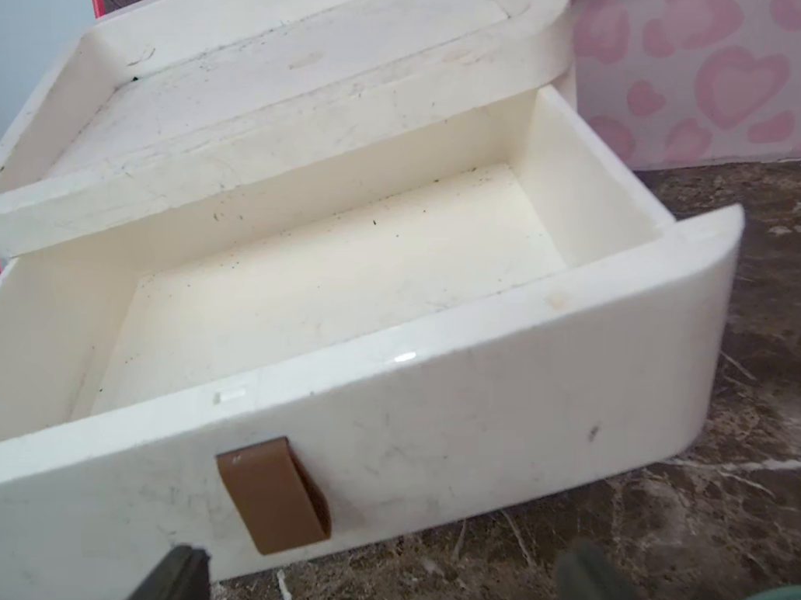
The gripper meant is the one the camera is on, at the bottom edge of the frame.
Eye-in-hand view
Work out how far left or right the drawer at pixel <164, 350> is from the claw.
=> left by 10.6 cm
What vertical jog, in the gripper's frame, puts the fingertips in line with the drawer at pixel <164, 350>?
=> down by 5.9 cm
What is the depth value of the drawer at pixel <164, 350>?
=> 26.0 cm
